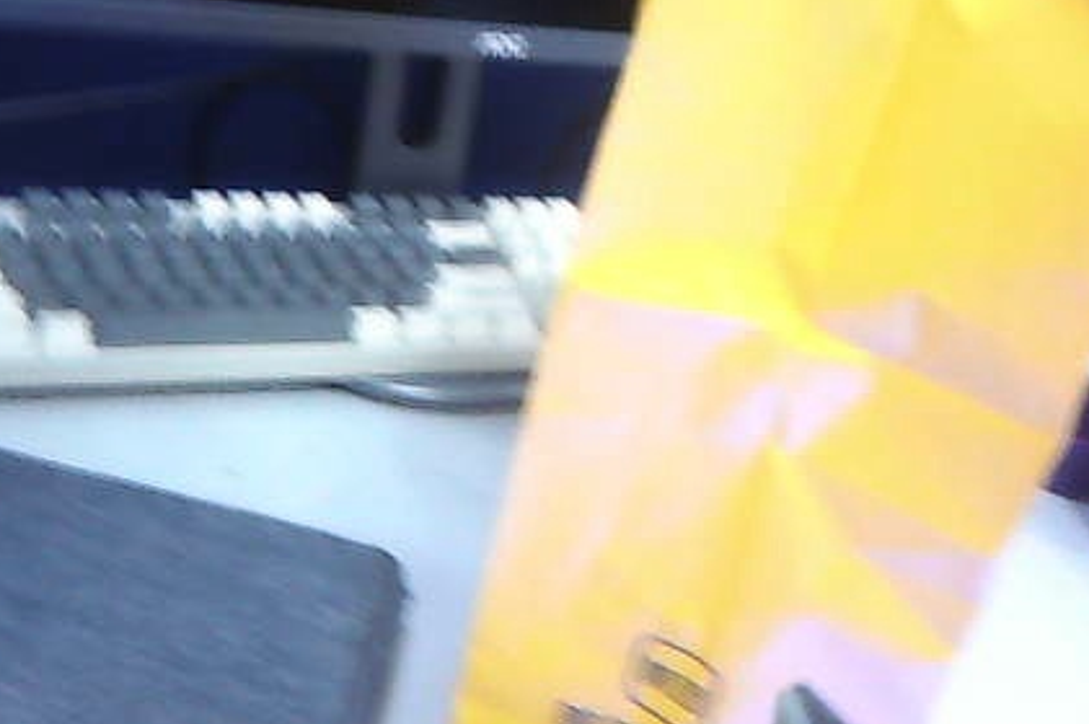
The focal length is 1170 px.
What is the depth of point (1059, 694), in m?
0.45
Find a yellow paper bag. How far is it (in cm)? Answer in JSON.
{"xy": [829, 358], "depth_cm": 22.6}
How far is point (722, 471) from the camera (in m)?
0.24
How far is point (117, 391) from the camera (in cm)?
54.4
